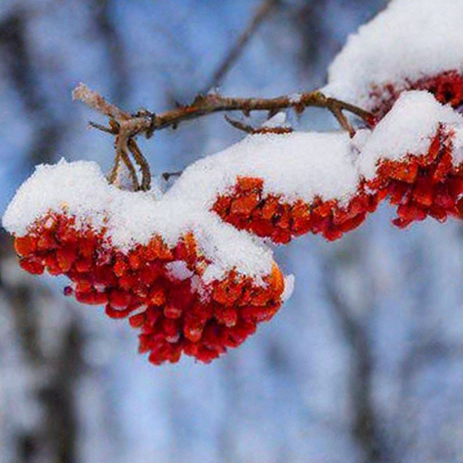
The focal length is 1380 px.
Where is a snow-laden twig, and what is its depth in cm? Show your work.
Position in the image: (195, 111)
Edges: (91, 125), (370, 113)
Size in pixels = √((370 - 91)² + (125 - 113)²) = 279 px
Actual size ≈ 10.9 cm
Distance = focal length × actual size / size in pixels = 1380 × 10.9 / 279 = 53.9 cm
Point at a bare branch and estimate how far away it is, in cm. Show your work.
Position in the image: (258, 129)
Edges: (225, 119), (290, 133)
Size in pixels = √((290 - 225)² + (133 - 119)²) = 66 px
Actual size ≈ 2.6 cm
Distance = focal length × actual size / size in pixels = 1380 × 2.6 / 66 = 54.4 cm
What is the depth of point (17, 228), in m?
0.505
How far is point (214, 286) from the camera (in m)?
0.503
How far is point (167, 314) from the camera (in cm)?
51.1
